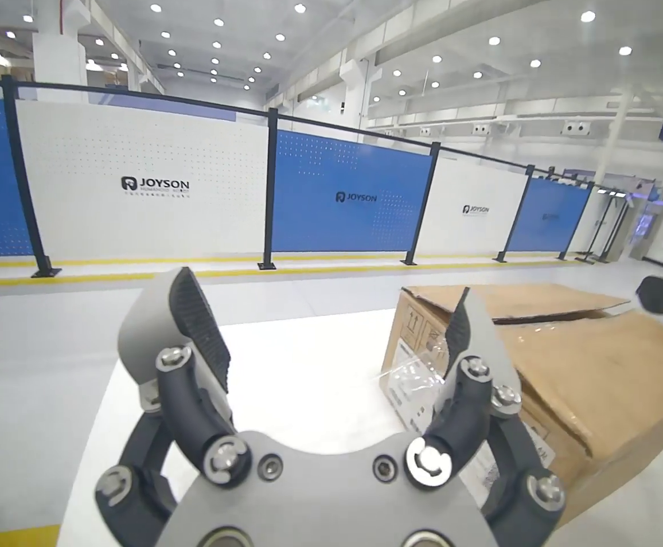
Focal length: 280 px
[request] Distance of the point at (414, 209) from the lens? (Unit: cm) Format: JSON
[reply] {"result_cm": 262}
[request] Can you tell if the point at (595, 408) is closer to the camera than the point at (357, 302)? Format: JSON
[reply] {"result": true}
[request] Could you figure out which of the point at (81, 318) and the point at (351, 414) is farther away? Format: JSON
[reply] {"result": "point at (81, 318)"}
